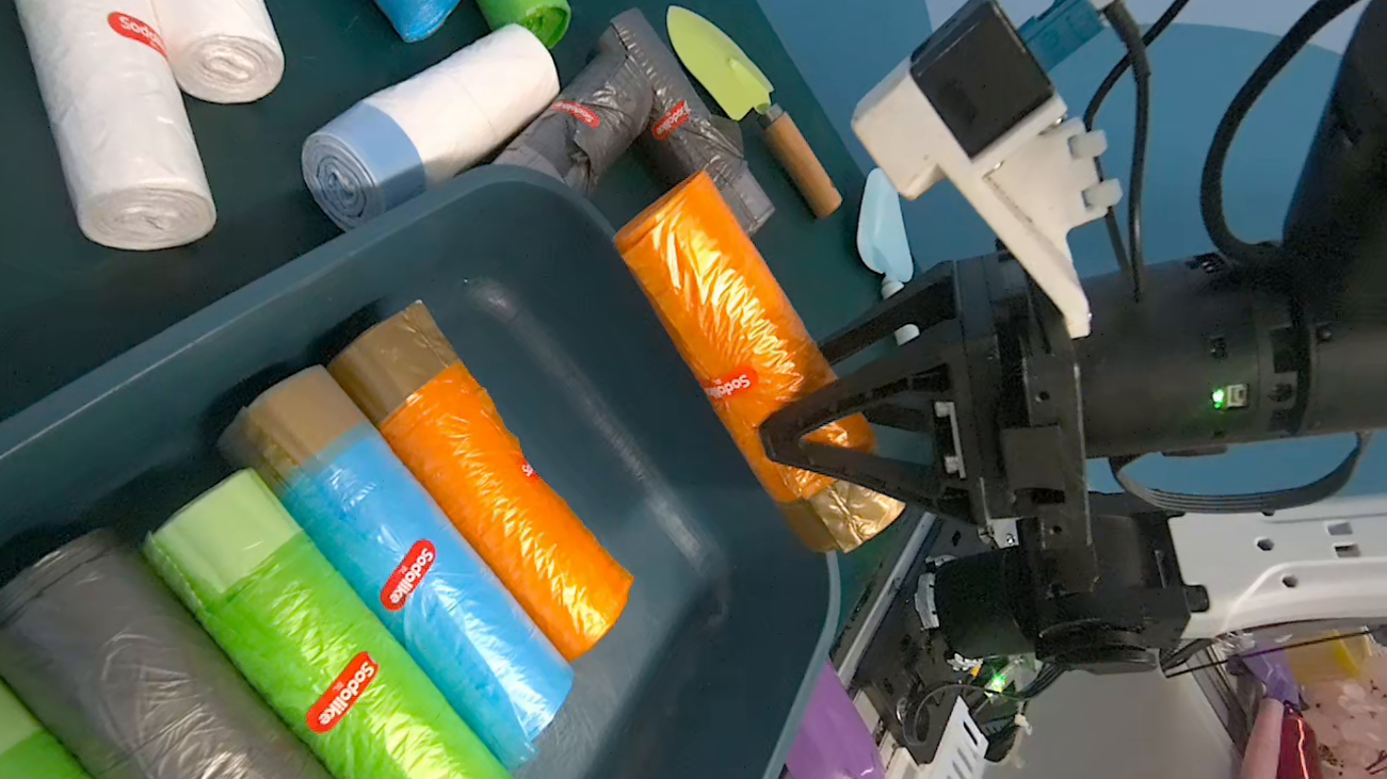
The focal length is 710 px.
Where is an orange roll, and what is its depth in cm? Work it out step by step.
Position in the image: (399, 369)
Endpoints: (369, 329), (606, 632)
Span in the image = sqrt((606 - 369)^2 + (632 - 329)^2) = 385 px
True span: about 14.3 cm
Depth = focal length * true span / span in the image = 710 * 14.3 / 385 = 26.4 cm
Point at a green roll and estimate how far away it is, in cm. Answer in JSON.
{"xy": [235, 555], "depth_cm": 21.7}
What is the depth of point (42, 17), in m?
0.241
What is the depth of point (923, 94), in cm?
19.9
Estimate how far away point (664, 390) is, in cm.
35.6
